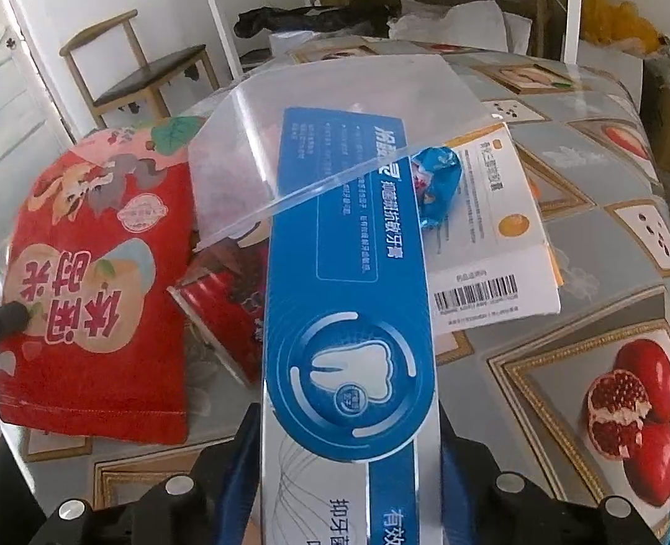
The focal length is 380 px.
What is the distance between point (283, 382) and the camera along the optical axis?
9.0 cm

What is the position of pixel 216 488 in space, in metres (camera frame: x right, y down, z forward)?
(-0.026, 0.046, 0.071)

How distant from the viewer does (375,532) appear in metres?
0.074

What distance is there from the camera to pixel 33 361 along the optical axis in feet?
0.524

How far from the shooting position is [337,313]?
0.322ft

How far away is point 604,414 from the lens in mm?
127

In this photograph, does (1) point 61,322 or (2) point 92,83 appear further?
(2) point 92,83

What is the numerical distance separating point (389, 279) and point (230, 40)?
1426 mm

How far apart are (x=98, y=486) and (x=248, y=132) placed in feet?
0.608

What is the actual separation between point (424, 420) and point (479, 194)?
0.442 feet

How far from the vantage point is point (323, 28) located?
3.560 ft

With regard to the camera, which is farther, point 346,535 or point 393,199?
point 393,199

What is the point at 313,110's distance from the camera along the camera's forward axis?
129mm

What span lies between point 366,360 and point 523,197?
12.6cm

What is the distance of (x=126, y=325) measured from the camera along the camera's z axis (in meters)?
0.173

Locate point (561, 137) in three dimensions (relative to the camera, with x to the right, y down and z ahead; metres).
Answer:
(0.208, -0.133, 0.296)

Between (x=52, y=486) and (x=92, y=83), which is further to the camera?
(x=92, y=83)
